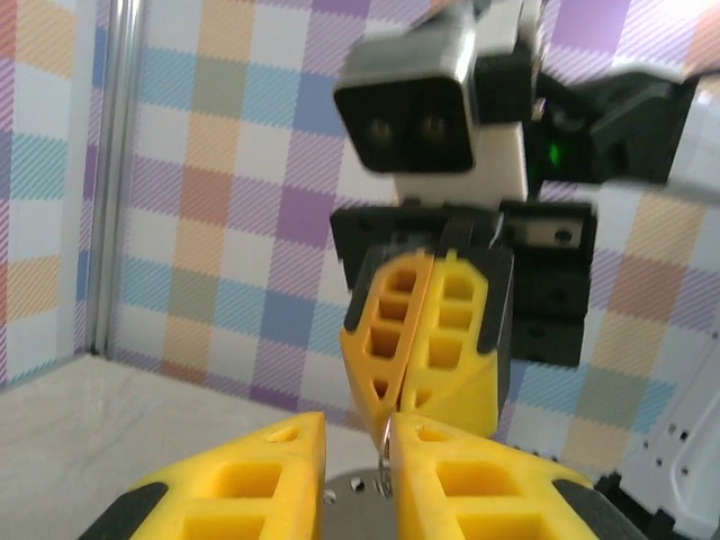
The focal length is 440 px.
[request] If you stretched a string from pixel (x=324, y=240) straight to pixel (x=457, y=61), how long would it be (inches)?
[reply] Estimated: 23.8 in.
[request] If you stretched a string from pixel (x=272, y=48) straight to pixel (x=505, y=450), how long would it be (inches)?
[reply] Estimated: 28.8 in.
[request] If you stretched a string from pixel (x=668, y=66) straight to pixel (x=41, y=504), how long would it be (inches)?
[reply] Estimated: 35.7 in.
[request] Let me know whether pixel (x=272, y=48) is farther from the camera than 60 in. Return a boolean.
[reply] False
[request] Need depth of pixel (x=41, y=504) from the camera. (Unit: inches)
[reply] It's 16.9 in away.
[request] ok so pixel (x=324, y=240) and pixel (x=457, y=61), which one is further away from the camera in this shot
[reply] Pixel (x=324, y=240) sits farther back.
